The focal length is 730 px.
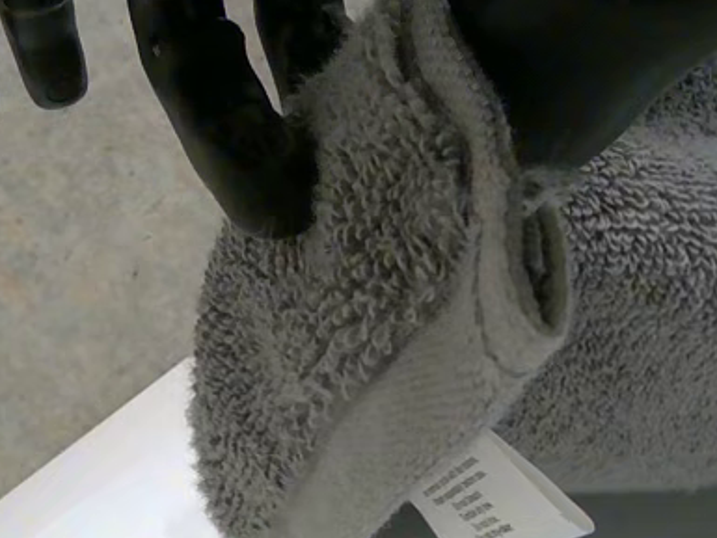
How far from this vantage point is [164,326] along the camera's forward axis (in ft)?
2.357

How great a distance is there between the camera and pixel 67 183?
66.6cm

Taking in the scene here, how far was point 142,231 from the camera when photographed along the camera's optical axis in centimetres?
70.1

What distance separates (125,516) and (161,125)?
1.250 feet

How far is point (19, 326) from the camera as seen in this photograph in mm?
654

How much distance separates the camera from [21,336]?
65.6 centimetres

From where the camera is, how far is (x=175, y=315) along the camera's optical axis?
72.2cm

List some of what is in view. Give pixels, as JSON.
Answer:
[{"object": "towel", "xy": [384, 324]}, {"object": "white label", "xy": [488, 509]}]

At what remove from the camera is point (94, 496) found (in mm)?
541

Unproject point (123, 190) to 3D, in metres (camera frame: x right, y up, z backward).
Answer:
(-0.227, 0.076, -0.690)

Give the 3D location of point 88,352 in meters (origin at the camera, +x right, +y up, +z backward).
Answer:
(-0.263, -0.081, -0.685)

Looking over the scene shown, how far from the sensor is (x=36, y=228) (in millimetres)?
655
